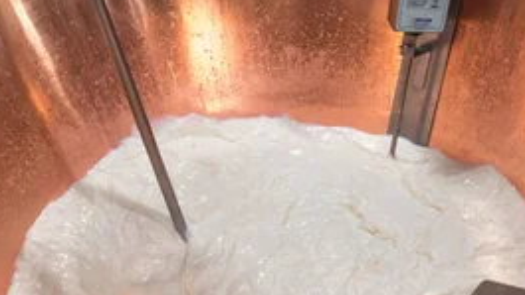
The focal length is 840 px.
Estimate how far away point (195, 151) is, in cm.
132.2
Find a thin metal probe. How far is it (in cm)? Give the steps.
Position in the image: (401, 90)
Endpoints: (391, 157), (411, 34)
Apparent size = sqrt((411 - 391)^2 + (157 - 34)^2) = 125 px
Actual size ≈ 18.9 cm
Depth = focal length * actual size / apparent size = 840 * 18.9 / 125 = 127.0 cm
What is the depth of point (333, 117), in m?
1.395
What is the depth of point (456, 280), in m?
1.116
